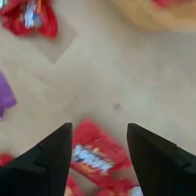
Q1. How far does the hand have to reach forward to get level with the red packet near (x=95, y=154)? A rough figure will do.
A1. Still 3 inches.

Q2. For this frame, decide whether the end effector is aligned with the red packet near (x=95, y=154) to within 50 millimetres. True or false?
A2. False.

